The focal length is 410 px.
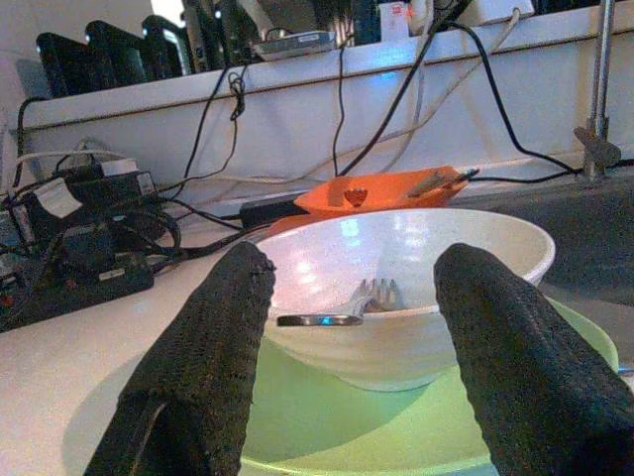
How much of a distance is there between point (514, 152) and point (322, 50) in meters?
0.328

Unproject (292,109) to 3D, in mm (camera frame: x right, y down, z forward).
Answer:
(-44, -198, 609)

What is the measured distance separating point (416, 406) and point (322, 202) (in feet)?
1.096

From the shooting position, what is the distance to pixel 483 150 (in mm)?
616

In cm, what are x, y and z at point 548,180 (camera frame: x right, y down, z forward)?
(34.4, -8.9, 60.5)

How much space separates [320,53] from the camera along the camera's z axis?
0.571m

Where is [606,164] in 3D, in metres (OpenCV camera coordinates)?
(0.387, -0.102, 0.540)

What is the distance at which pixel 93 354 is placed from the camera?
0.302 meters

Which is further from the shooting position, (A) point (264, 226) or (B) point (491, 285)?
(A) point (264, 226)

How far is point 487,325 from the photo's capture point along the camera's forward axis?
0.074 metres

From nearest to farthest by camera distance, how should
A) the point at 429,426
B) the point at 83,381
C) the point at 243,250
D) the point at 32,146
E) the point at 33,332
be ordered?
the point at 243,250
the point at 429,426
the point at 83,381
the point at 33,332
the point at 32,146

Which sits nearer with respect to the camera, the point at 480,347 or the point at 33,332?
the point at 480,347

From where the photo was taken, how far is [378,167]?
631 mm

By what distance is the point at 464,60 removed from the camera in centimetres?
57.4

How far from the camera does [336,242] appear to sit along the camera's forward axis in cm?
25.7

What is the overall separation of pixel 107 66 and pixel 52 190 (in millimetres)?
242

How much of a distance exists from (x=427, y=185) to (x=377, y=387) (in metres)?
0.242

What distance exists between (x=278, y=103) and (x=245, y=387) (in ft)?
1.918

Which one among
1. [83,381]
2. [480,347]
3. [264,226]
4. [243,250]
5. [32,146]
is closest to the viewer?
[480,347]

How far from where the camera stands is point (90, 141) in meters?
0.653

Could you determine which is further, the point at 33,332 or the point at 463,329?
the point at 33,332

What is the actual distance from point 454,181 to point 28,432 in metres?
0.373

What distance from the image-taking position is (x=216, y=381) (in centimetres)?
6.4
